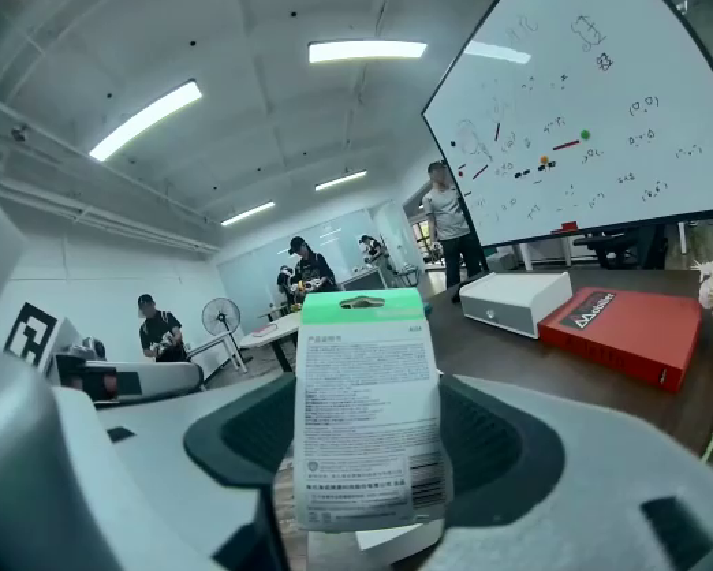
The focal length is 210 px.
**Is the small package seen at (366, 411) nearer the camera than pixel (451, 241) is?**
Yes

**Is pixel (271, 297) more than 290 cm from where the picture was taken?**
Yes

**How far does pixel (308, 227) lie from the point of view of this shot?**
502.5 cm

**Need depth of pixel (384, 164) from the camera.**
515.1 cm

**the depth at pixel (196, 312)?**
384.7 cm

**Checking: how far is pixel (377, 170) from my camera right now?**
511.7 cm

